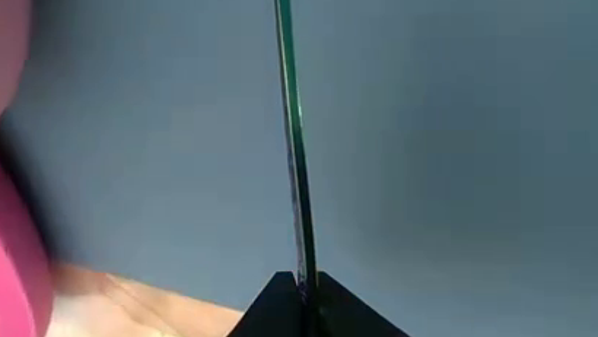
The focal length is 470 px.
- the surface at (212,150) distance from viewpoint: 131 mm
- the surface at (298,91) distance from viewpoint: 108 mm
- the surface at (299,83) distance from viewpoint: 107 mm
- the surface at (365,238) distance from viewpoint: 117 mm
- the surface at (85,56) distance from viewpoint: 142 mm
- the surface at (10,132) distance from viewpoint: 189 mm
